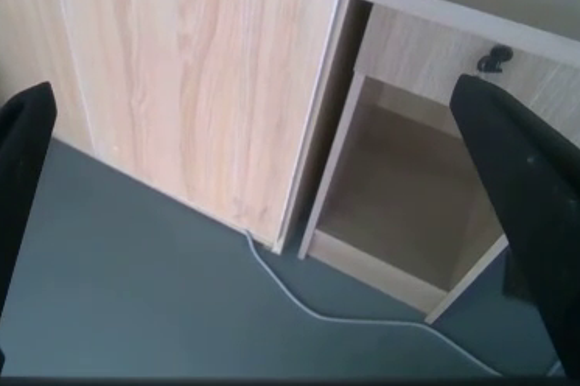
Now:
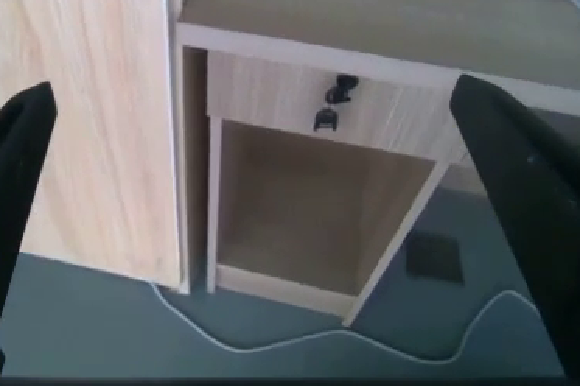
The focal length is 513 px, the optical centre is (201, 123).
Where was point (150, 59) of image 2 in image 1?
[318, 6]
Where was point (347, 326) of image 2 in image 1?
[429, 322]
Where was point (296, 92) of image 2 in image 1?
[447, 58]
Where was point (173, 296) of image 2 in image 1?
[265, 252]
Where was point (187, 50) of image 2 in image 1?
[353, 2]
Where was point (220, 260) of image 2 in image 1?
[318, 226]
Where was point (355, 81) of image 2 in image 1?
[509, 54]
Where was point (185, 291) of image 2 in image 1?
[277, 251]
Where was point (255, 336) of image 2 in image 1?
[336, 308]
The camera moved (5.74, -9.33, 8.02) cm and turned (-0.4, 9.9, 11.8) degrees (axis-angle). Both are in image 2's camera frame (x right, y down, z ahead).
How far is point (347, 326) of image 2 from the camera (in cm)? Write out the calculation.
In image 1: (429, 322)
Lens distortion: small
Without the rotation = (429, 322) rotated by (0.4, -9.9, -11.8) degrees = (362, 267)
Parallax in y = 267 - 326 = -59 px
Pixels from centre = 267 - 123 = 144 px
Depth = (focal length * move down - pixels from centre * move ahead) / parallax = (513 * (-9.33) - 144 * 8.02) / (-59) = (-4786.29 - 1154.88) / (-59) = -5941.17 / (-59) = 100.7 cm
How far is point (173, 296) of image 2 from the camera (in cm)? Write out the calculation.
In image 1: (265, 252)
Lens distortion: small
Without the rotation = (265, 252) rotated by (0.4, -9.9, -11.8) degrees = (201, 240)
Parallax in y = 240 - 296 = -56 px
Pixels from centre = 240 - 123 = 117 px
Depth = (focal length * move down - pixels from centre * move ahead) / parallax = (513 * (-9.33) - 117 * 8.02) / (-56) = (-4786.29 - 938.34) / (-56) = -5724.63 / (-56) = 102.2 cm
